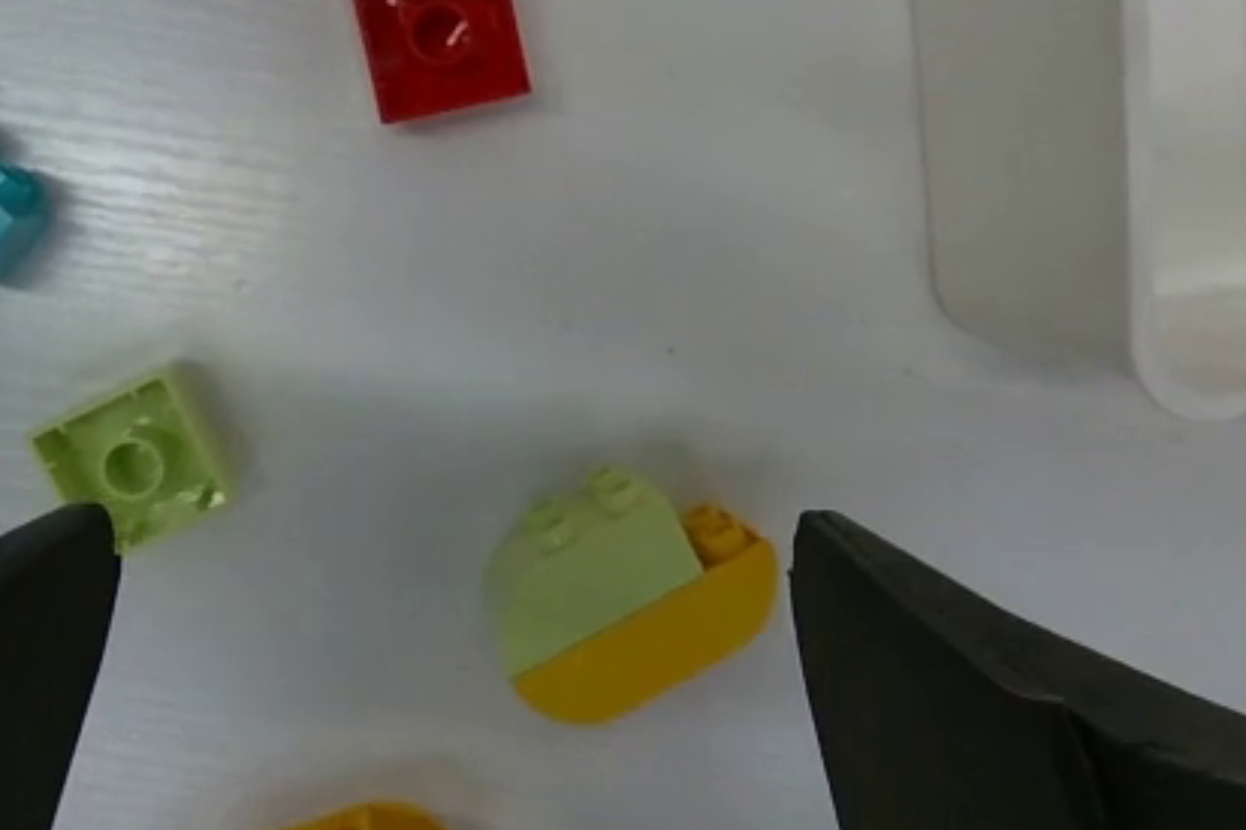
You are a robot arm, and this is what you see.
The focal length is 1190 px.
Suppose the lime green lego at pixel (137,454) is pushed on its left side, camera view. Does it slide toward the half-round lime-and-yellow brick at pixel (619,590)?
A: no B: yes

B

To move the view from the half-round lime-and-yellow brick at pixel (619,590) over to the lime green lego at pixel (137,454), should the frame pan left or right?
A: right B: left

B

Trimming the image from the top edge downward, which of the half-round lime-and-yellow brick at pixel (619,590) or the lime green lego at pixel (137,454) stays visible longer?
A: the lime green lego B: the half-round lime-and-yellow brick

B

